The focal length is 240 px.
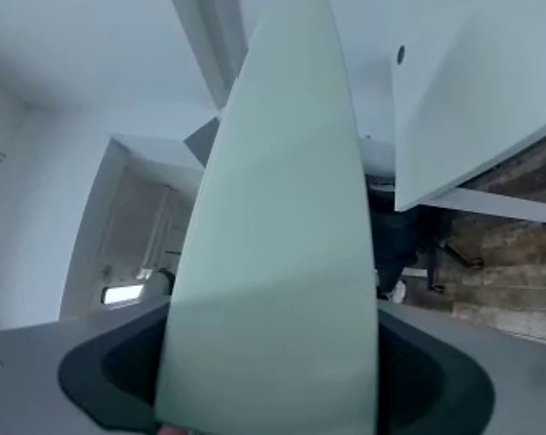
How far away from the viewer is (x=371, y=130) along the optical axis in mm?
1072

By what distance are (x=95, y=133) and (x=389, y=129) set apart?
66.22 inches

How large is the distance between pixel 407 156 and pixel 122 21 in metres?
1.04

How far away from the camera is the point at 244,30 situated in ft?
2.55

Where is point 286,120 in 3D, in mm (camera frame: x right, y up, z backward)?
(7, 47, -113)

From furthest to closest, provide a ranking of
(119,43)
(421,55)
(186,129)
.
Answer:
(186,129) → (119,43) → (421,55)

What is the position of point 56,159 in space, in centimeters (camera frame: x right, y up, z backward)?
(-142.7, 33.1, -126.5)

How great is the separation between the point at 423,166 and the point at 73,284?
1759 mm

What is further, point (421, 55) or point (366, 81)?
point (366, 81)

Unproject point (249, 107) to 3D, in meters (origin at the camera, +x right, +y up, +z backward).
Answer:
(-0.012, 0.056, -0.117)

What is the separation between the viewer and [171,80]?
935 mm

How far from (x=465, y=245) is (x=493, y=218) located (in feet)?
0.88

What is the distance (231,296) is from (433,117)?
613 millimetres

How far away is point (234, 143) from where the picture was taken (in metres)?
0.11

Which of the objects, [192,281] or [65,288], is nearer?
[192,281]

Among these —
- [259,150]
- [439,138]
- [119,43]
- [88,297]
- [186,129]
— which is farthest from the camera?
[88,297]

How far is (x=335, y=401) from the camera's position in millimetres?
73

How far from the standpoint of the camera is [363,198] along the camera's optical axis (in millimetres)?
100

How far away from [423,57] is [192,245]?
751mm

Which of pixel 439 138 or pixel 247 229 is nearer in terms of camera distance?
pixel 247 229

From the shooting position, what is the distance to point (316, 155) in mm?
107

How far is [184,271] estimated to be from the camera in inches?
3.71

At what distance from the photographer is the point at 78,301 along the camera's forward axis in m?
1.26
